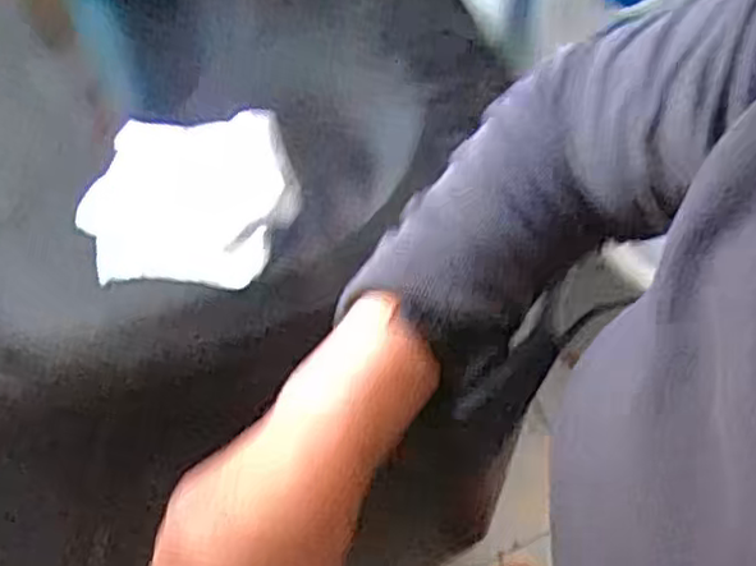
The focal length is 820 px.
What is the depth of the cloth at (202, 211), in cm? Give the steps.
Opposite edges: (78, 204), (301, 204)
Real span ≈ 16.0 cm
Span in the image = 301 - 78 = 223 px
Depth = focal length · real span / span in the image = 820 · 16.0 / 223 = 58.8 cm
